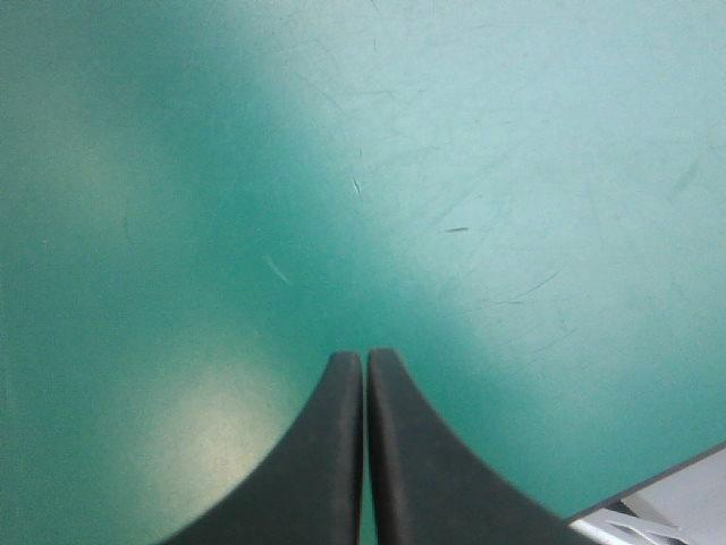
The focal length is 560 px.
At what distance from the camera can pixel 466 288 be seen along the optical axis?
0.26m

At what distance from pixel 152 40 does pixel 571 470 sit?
0.29 m

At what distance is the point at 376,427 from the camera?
92 millimetres

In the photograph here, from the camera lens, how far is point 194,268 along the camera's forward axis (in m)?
0.28

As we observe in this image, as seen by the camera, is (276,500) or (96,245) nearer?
(276,500)

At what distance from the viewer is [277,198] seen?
0.28 metres

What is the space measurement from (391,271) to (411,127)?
0.229ft

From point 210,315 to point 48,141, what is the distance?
0.427ft

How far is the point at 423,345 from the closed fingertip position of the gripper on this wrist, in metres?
0.14

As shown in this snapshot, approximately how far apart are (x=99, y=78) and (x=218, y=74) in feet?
0.22

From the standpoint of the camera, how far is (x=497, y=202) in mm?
258

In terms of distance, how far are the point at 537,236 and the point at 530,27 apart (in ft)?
0.32

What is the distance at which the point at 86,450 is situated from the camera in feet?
0.91

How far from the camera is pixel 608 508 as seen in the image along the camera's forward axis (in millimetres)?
236

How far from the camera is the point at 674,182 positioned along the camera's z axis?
24.6cm

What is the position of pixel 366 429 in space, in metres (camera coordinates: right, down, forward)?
(0.002, 0.035, 0.105)

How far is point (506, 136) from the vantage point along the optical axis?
26.1 centimetres

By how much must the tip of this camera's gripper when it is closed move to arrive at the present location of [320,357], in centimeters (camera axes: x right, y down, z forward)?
(-1.9, 2.1, 14.3)

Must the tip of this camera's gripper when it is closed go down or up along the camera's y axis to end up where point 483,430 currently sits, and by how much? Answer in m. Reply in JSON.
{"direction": "down", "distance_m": 0.050}

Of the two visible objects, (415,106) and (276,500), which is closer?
(276,500)

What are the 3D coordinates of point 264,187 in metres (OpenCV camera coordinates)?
(-0.046, -0.028, 0.278)

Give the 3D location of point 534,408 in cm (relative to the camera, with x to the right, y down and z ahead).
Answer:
(7.6, 7.1, 24.5)

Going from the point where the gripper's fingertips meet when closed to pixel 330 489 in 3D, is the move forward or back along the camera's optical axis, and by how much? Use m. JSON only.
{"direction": "back", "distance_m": 0.051}

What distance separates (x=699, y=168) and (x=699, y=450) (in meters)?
0.12
